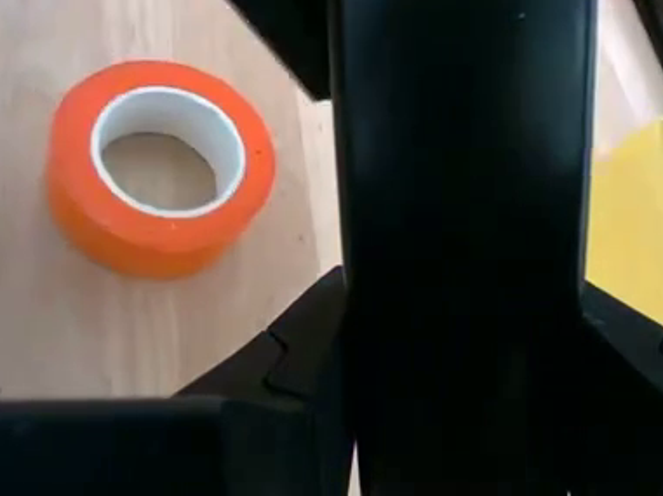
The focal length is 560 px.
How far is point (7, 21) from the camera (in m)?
0.177
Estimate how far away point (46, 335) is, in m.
0.146
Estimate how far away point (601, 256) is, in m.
0.246
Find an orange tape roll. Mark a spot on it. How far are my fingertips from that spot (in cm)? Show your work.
Where the fingertips would meet: at (443, 281), depth: about 10.9 cm
Orange tape roll: at (145, 96), depth: about 16.6 cm
Forward = object depth - fingertip depth = 16.6 - 10.9 = 5.7 cm
Right of the fingertips: about -8.3 cm
Down from the fingertips: about -4.5 cm
Distance = sqrt(forward^2 + right^2 + down^2) = sqrt(5.7^2 + (-8.3)^2 + (-4.5)^2) = 11.0 cm
